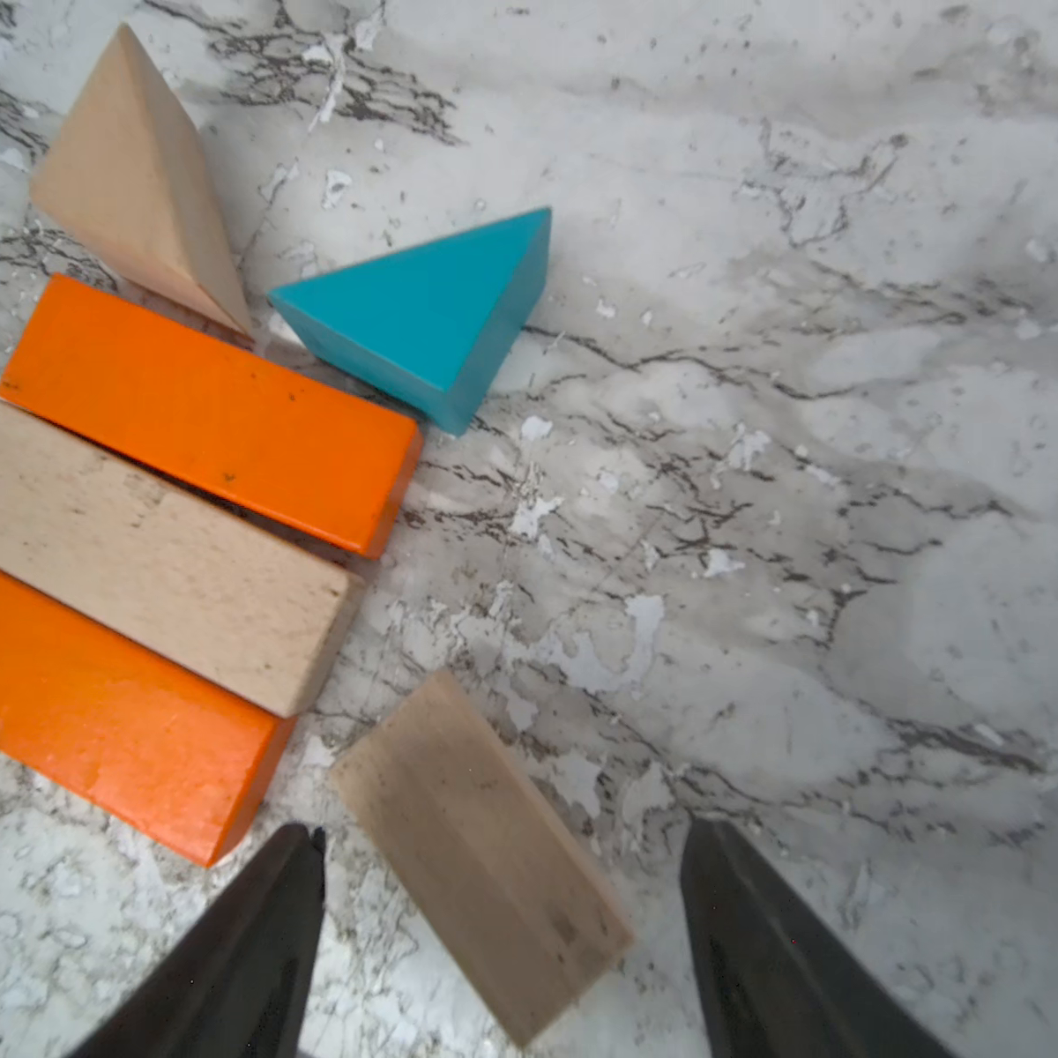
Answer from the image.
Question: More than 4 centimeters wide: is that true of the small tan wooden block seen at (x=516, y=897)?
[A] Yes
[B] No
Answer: [B] No

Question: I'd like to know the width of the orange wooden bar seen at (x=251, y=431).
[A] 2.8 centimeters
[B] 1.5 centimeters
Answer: [A] 2.8 centimeters

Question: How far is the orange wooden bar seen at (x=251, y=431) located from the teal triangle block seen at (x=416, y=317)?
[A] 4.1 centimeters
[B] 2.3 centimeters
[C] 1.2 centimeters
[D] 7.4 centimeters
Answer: [A] 4.1 centimeters

